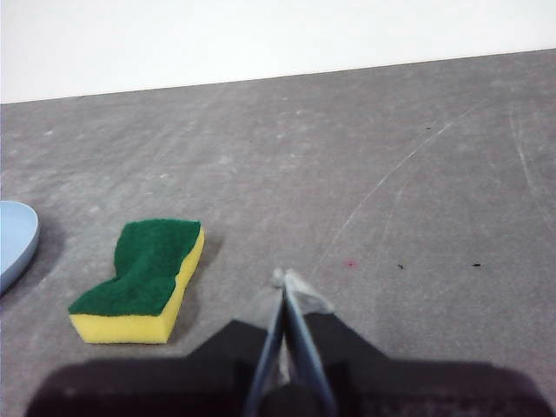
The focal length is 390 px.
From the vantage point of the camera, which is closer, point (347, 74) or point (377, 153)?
point (377, 153)

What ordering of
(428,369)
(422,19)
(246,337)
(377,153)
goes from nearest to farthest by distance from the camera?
(428,369), (246,337), (377,153), (422,19)

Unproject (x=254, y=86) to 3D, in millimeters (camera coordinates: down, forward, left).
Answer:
(-228, 739, 58)

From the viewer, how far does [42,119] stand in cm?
74.7

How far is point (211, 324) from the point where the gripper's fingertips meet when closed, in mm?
171

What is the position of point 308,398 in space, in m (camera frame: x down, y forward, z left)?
(0.043, 0.088, -0.005)

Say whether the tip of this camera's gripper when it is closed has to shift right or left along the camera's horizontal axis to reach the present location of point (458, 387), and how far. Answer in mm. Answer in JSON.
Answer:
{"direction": "right", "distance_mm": 23}

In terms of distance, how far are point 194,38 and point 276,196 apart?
0.481m

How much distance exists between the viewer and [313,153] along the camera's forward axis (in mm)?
473

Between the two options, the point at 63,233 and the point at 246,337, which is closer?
the point at 246,337

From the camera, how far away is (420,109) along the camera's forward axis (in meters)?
0.536

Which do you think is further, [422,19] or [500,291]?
[422,19]

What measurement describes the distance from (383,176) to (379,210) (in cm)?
6.1

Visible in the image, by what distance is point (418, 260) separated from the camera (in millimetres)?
299

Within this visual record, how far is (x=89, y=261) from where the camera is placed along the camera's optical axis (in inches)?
14.10

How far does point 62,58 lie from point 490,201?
823 mm

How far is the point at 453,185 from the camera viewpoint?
0.374m

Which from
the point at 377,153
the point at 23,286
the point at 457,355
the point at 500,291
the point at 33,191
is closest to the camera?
the point at 457,355

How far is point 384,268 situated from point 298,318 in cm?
21.4

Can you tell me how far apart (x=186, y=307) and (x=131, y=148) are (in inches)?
13.60

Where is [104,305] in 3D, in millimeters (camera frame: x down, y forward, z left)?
(64, 258, 118)

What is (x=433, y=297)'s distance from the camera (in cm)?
26.9

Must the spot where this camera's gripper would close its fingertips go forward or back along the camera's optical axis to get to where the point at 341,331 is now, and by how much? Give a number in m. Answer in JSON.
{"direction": "back", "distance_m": 0.032}

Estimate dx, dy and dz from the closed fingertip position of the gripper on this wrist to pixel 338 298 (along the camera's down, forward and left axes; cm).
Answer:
(3.6, 15.7, -3.7)

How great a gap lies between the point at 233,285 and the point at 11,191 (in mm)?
373

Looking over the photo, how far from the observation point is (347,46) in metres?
0.709

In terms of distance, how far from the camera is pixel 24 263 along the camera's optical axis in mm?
340
